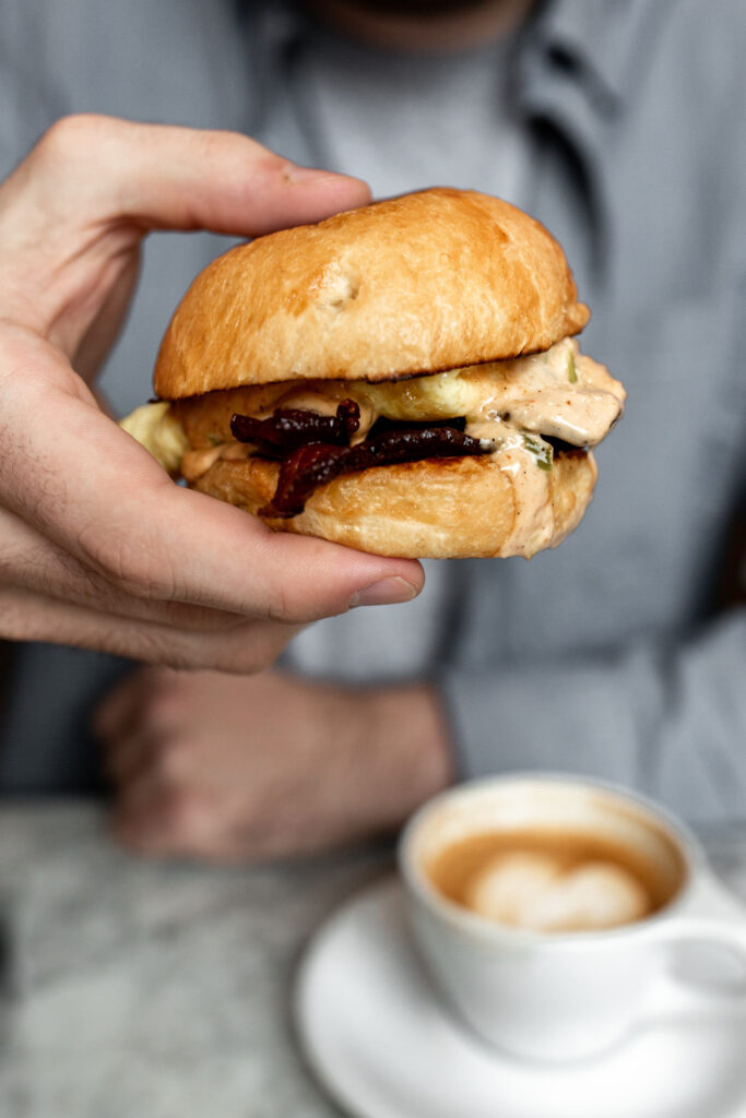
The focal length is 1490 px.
Query: Before I go further, how long is the bottom bun at pixel [426, 504]?
a. 0.084m
b. 0.040m
Result: a
Query: For the sandwich at pixel [388, 380] and the milk foam heart at pixel [556, 893], which is farther from the camera?
a. the milk foam heart
b. the sandwich
Result: a
Query: What's the span of the milk foam heart at pixel [556, 893] along its longest direction?
a. 0.052m
b. 0.102m
c. 0.026m
d. 0.013m
Result: a
Query: Can I get the width of the sandwich at pixel [388, 380]?
a. 0.206m
b. 0.024m
c. 0.050m
d. 0.101m
Result: d
